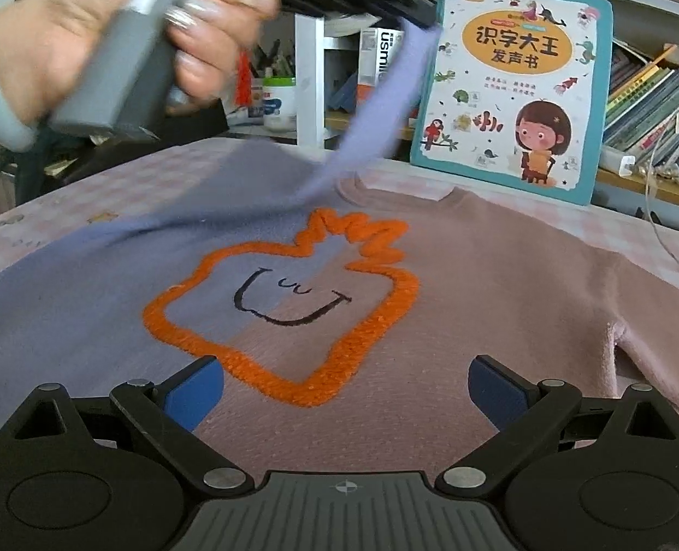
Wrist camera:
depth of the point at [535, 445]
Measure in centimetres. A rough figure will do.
6 centimetres, roughly.

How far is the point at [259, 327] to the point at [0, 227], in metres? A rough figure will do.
The distance is about 0.39 metres.

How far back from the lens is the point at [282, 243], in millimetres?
Looks like 295 millimetres.

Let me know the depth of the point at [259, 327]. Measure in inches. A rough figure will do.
8 inches.

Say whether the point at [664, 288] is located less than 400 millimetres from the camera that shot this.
yes

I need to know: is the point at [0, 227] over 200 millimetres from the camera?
yes

